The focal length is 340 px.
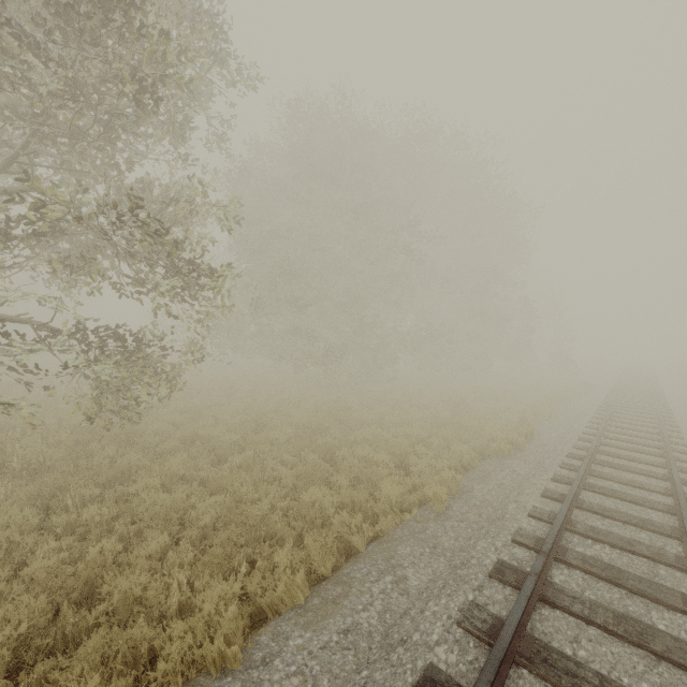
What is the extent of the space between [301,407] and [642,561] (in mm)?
11006

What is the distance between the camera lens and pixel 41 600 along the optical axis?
3777 mm

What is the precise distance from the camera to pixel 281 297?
18.3 m

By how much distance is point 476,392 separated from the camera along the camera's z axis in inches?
778

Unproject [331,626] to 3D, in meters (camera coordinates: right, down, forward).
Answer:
(-0.13, 3.04, 3.70)

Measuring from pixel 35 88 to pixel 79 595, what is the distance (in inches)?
324

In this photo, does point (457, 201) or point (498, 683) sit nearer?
point (498, 683)

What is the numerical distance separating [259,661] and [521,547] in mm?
3779

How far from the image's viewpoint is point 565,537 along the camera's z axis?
530cm

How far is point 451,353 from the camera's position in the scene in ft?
75.0

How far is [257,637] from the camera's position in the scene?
3633 mm

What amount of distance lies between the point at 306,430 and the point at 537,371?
2722 cm

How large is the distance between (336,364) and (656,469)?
13587mm

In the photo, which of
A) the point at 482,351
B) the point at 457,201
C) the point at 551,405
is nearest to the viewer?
the point at 551,405

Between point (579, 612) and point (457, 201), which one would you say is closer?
point (579, 612)

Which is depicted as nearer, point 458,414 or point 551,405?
point 458,414

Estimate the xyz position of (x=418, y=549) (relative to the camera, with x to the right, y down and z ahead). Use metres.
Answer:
(1.10, 3.03, 5.07)

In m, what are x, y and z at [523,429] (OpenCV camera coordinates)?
(5.66, 2.72, 10.80)

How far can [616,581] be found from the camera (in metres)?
4.30

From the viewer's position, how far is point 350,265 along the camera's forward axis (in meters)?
18.5

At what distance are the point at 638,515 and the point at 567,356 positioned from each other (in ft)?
91.4

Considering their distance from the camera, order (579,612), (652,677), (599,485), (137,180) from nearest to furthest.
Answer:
(652,677) < (579,612) < (599,485) < (137,180)

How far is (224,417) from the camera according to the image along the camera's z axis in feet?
37.8
